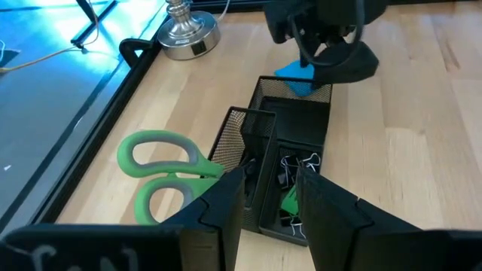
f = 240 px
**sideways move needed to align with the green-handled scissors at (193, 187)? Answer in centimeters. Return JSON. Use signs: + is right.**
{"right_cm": -5.0}

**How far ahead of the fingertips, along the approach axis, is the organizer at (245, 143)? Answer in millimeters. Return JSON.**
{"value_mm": 180}

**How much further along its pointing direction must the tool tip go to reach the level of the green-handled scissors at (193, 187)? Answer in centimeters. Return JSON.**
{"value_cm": 7.3}

